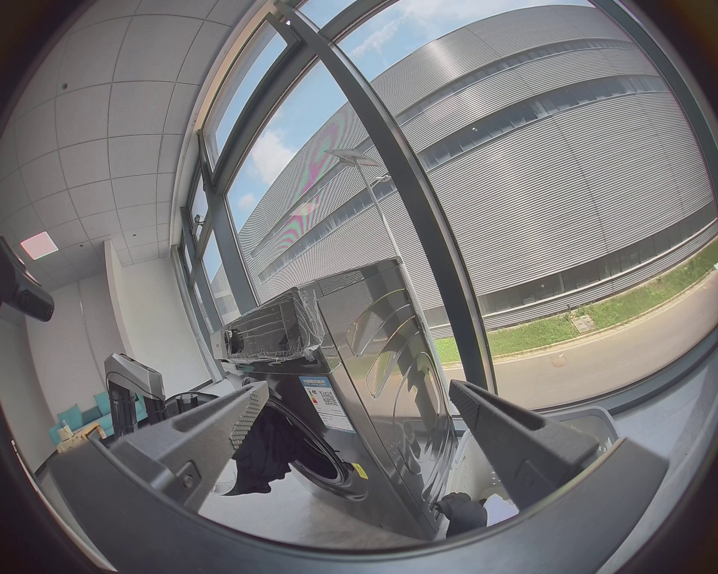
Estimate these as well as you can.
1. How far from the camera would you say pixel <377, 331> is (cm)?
Depth: 35.0 cm.
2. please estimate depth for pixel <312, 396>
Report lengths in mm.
Roughly 275 mm from the viewpoint.
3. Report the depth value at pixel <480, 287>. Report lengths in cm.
Maybe 56.2 cm.
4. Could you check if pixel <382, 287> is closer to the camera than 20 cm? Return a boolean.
False
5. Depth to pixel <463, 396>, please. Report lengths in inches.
About 3.4 in.
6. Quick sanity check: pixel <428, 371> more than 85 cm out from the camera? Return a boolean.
False
